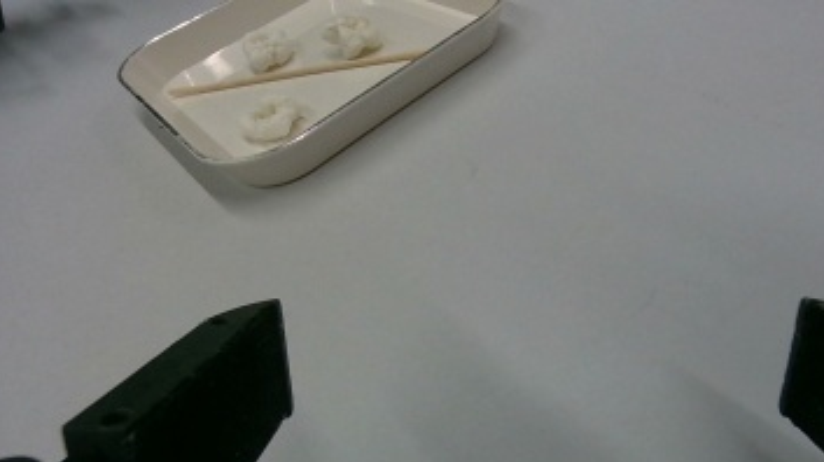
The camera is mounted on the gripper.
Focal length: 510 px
Question: Measure the width of the white puff seen at (269,47) from the image. A rough figure will do.
Answer: I'd put it at 2 centimeters.

Question: how far the thin wooden skewer seen at (190,89) from the white puff seen at (269,47)
A rough figure will do.
Answer: Roughly 5 centimeters.

